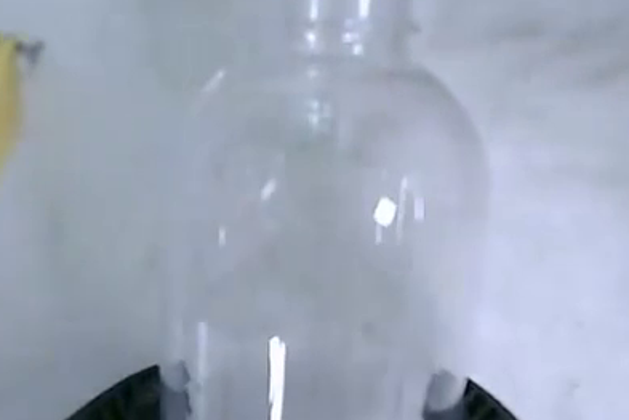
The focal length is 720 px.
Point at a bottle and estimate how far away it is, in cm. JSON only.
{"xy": [327, 210], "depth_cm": 11.3}
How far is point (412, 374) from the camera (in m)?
0.121
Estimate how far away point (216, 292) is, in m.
0.120
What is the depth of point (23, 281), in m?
0.129
